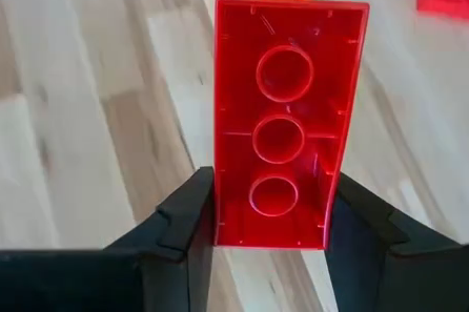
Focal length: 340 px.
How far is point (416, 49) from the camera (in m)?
0.258
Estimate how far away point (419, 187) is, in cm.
23.0
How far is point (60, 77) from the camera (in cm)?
22.5
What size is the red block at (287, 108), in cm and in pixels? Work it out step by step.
True size ~ 6.4 cm
Opposite edges: (281, 247), (292, 0)
Size in pixels = sqrt((292 - 281)**2 + (247 - 0)**2) = 247 px
